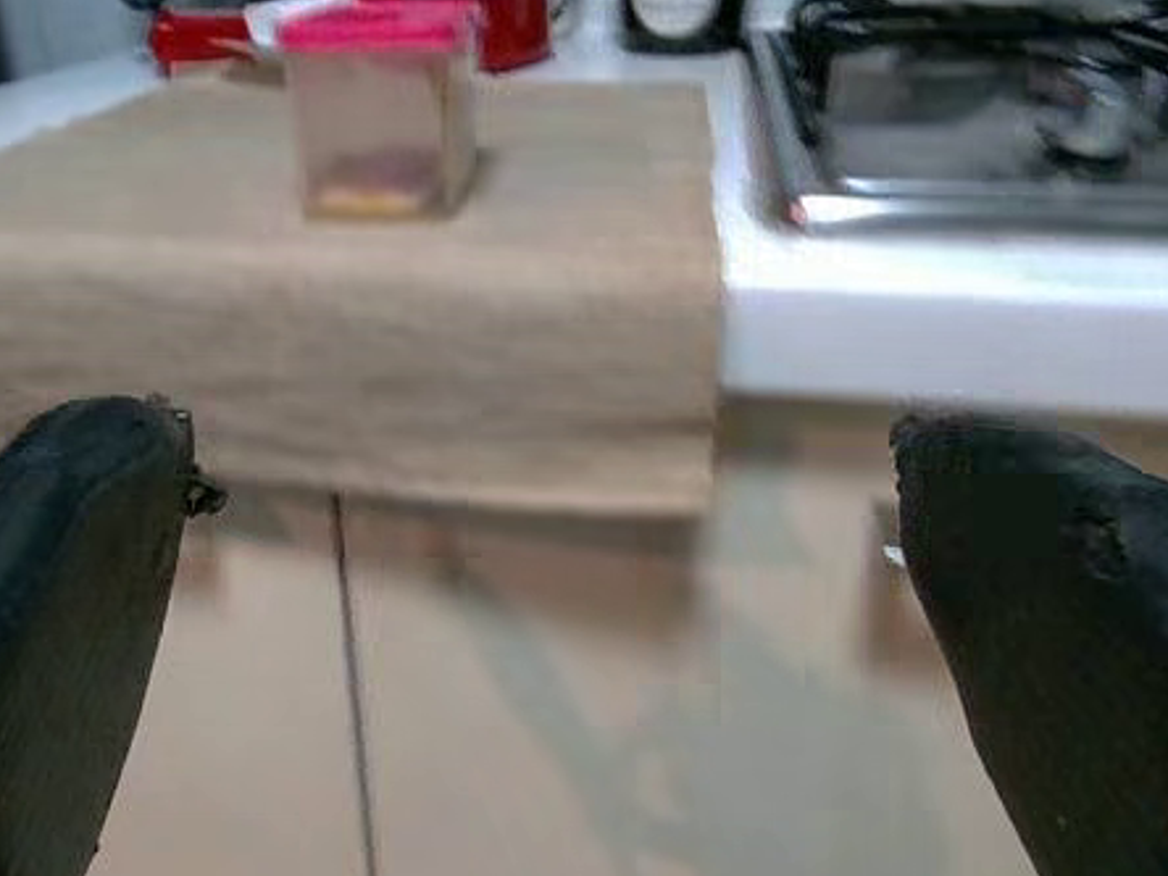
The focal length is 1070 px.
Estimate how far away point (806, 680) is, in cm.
38.1
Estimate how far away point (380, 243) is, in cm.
35.3
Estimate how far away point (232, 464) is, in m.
0.370
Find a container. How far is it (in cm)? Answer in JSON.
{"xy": [377, 69], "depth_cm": 35.5}
